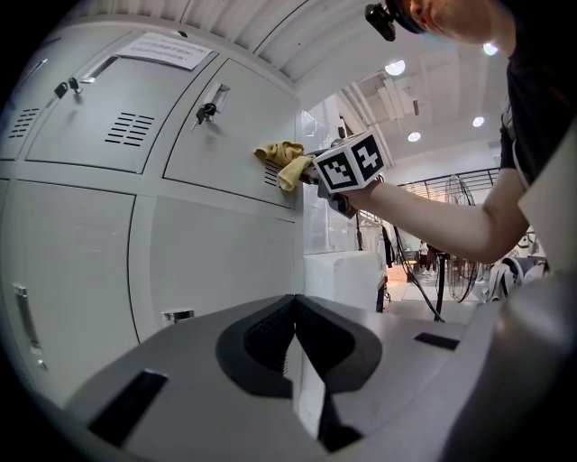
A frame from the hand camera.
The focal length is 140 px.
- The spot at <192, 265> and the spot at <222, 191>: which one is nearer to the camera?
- The spot at <192, 265>.
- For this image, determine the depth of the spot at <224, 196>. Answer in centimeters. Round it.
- About 21 cm.
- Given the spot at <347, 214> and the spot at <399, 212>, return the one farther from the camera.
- The spot at <347, 214>.
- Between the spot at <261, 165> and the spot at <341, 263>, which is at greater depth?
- The spot at <341, 263>.
